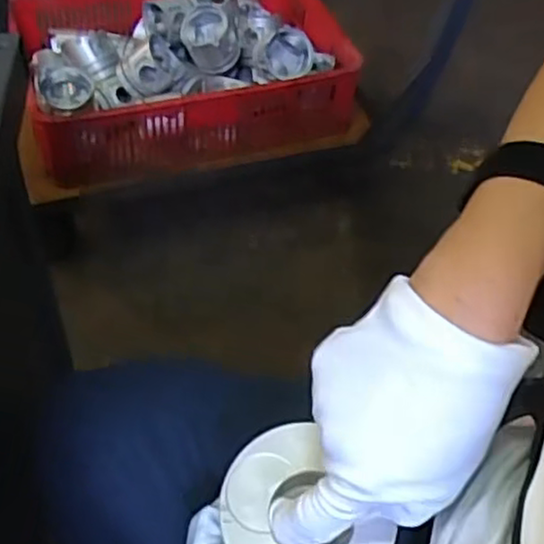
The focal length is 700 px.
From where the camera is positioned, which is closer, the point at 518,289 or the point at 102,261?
the point at 518,289

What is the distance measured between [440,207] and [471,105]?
0.42 metres

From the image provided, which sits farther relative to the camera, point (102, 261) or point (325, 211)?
point (325, 211)

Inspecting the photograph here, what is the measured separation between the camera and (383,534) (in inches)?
14.22

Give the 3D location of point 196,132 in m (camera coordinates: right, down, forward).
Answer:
(-0.136, -0.253, 1.249)

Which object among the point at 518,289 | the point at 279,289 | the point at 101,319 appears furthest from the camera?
the point at 279,289

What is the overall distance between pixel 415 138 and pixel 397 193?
0.380ft

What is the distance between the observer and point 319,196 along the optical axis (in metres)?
1.36

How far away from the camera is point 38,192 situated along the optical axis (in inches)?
46.04

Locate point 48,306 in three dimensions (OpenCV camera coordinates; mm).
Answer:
(-210, 32, 660)

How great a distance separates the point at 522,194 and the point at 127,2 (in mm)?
1300

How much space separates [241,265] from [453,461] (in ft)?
3.40

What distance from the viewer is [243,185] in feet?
4.33

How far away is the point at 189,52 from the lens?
127.6 centimetres

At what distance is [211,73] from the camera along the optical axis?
1.30 metres

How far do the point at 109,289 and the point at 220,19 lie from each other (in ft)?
1.76

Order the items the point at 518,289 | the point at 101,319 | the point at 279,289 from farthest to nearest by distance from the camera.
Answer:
1. the point at 279,289
2. the point at 101,319
3. the point at 518,289

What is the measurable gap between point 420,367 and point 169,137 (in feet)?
3.32

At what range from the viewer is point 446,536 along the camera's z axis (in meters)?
0.34

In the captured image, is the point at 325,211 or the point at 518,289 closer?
the point at 518,289

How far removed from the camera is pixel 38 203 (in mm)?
1174

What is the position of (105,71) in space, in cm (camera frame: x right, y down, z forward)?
(-31.0, -37.4, 128.2)

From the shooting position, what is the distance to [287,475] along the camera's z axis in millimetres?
379
